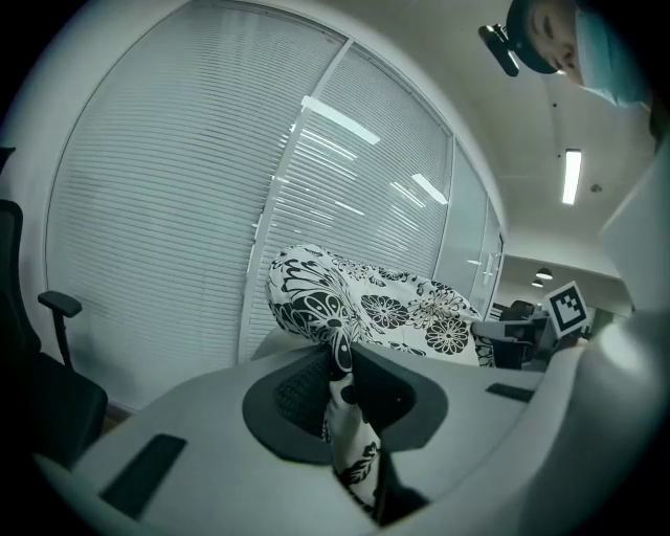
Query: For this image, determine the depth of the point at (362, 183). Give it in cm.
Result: roughly 49.9 cm
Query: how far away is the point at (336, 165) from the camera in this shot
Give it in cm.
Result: roughly 45.8 cm
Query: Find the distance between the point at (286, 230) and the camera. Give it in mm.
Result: roughly 450 mm
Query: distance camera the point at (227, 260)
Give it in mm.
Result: roughly 413 mm
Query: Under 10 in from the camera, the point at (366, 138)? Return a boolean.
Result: false
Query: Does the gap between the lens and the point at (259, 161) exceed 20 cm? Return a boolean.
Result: true
